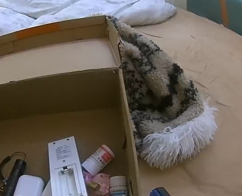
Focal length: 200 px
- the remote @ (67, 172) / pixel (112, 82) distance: 144 mm
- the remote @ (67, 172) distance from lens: 242 mm
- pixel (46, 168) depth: 283 mm
